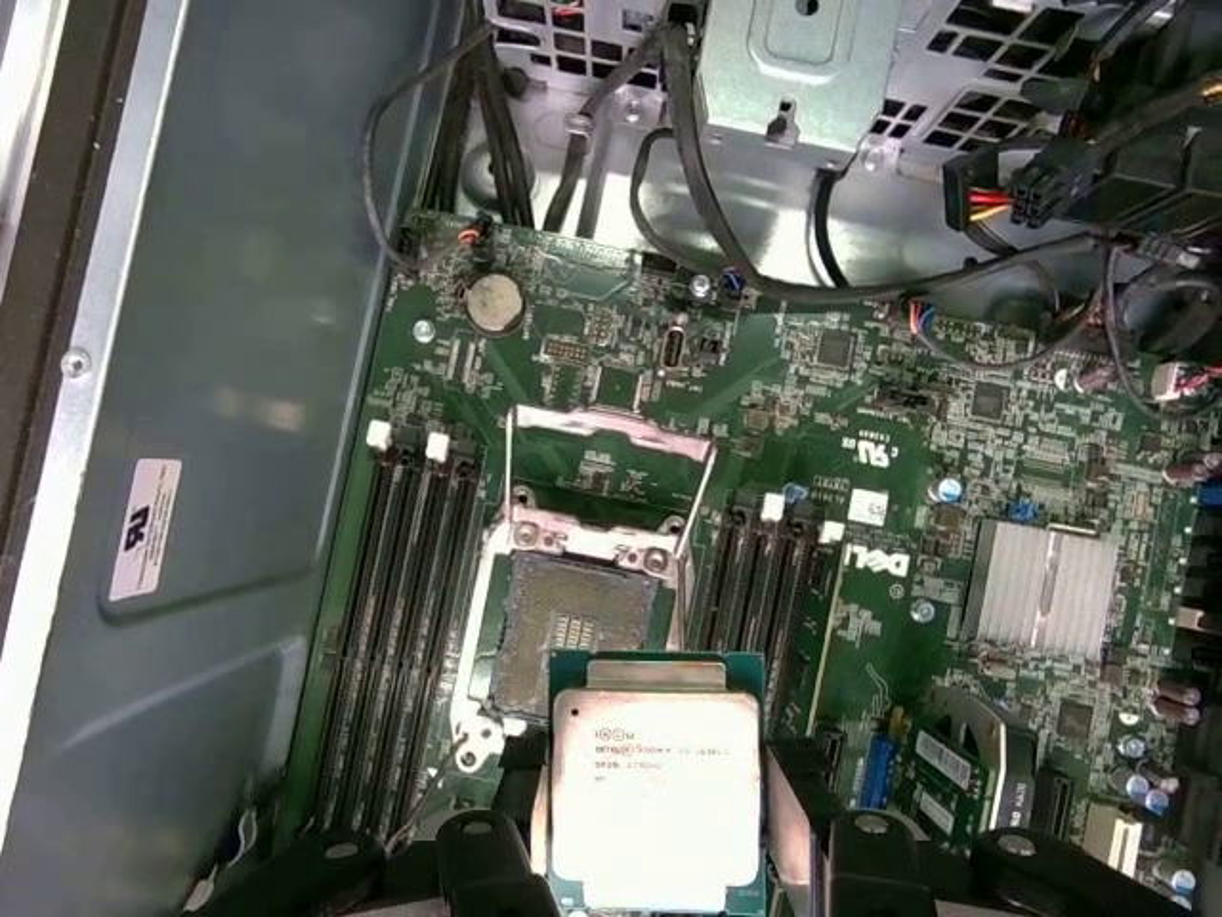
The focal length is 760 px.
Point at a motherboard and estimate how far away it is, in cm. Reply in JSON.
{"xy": [944, 545], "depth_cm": 26.9}
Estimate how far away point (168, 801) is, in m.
0.198
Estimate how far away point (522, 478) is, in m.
0.271
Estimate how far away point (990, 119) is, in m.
0.254
